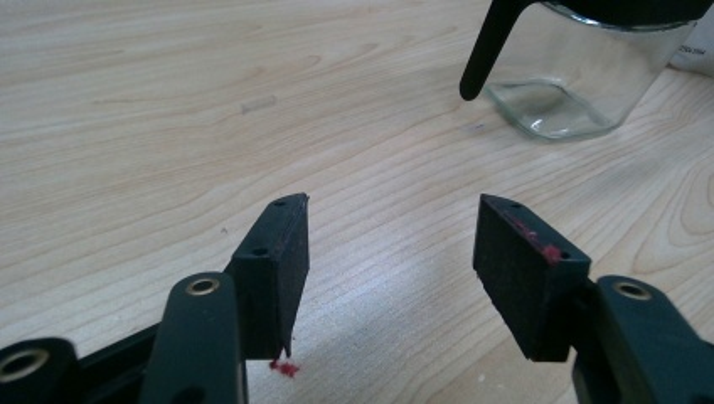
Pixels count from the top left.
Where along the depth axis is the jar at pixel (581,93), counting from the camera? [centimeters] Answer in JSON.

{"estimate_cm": 18.7}

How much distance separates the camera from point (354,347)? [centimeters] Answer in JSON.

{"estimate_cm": 12.3}

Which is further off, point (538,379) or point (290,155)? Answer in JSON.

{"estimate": "point (290,155)"}

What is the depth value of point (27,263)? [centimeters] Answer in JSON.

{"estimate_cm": 13.4}

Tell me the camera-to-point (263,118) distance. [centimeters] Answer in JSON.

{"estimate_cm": 20.5}

